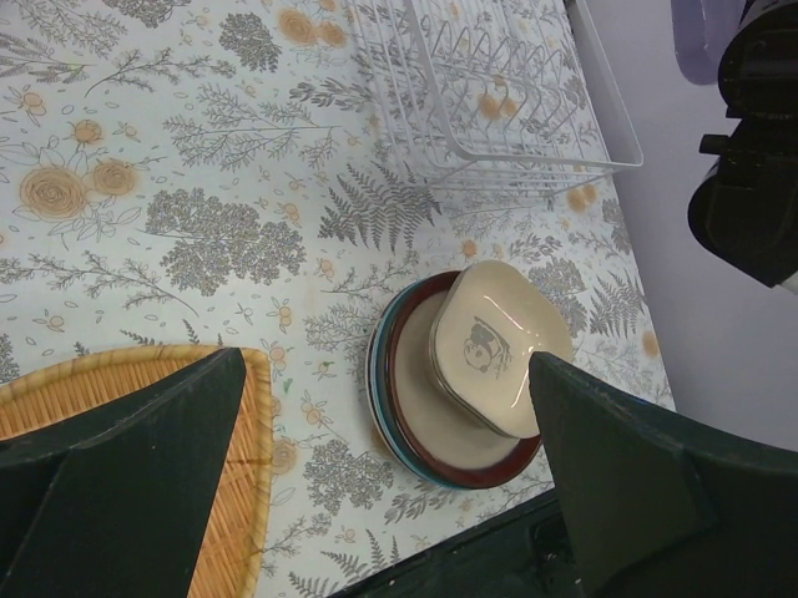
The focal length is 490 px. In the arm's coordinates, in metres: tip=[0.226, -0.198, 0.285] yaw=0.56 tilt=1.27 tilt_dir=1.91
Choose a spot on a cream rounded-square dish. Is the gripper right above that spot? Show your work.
Cream rounded-square dish: at (494, 320)
Spot straight below the gripper: (184, 420)
Offset right in the picture ~ 0.264 m
Offset up in the picture ~ 0.105 m
Picture right, in the arm's axes = (cos(yaw), sin(yaw)) = (cos(0.56), sin(0.56)) = (0.847, 0.531)
Picture up, in the arm's axes = (-sin(yaw), cos(yaw)) = (-0.531, 0.847)
Move = offset right * picture right + offset up * picture up = 0.264 * (0.847, 0.531) + 0.105 * (-0.531, 0.847) = (0.168, 0.229) m
New position = tip + move = (0.226, -0.198) + (0.168, 0.229) = (0.394, 0.031) m
Distance to move = sqrt(0.168**2 + 0.229**2) = 0.284 m
Lined up (within 0.02 m)? 0.284 >= 0.02, so no
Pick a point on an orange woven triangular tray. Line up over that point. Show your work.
Orange woven triangular tray: at (56, 393)
Spot straight below the gripper: (184, 420)
Offset right in the picture ~ -0.082 m
Offset up in the picture ~ 0.011 m
Picture right, in the arm's axes = (cos(yaw), sin(yaw)) = (cos(0.56), sin(0.56)) = (0.847, 0.531)
Picture up, in the arm's axes = (-sin(yaw), cos(yaw)) = (-0.531, 0.847)
Move = offset right * picture right + offset up * picture up = -0.082 * (0.847, 0.531) + 0.011 * (-0.531, 0.847) = (-0.075, -0.034) m
New position = tip + move = (0.226, -0.198) + (-0.075, -0.034) = (0.151, -0.232) m
Distance to move = sqrt((-0.075)**2 + (-0.034)**2) = 0.082 m
Already lined up (within 0.02 m)? 0.082 >= 0.02, so no
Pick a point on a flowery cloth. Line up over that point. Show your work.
Flowery cloth: at (203, 192)
Spot straight below the gripper: (184, 420)
Offset right in the picture ~ -0.009 m, ignoring height (the point only appears right of the landing spot because of the viewpoint)
Offset up in the picture ~ 0.183 m
Picture right, in the arm's axes = (cos(yaw), sin(yaw)) = (cos(0.56), sin(0.56)) = (0.847, 0.531)
Picture up, in the arm's axes = (-sin(yaw), cos(yaw)) = (-0.531, 0.847)
Move = offset right * picture right + offset up * picture up = -0.009 * (0.847, 0.531) + 0.183 * (-0.531, 0.847) = (-0.105, 0.150) m
New position = tip + move = (0.226, -0.198) + (-0.105, 0.150) = (0.121, -0.048) m
Distance to move = sqrt((-0.105)**2 + 0.150**2) = 0.183 m
Already lined up (within 0.02 m)? 0.183 >= 0.02, so no
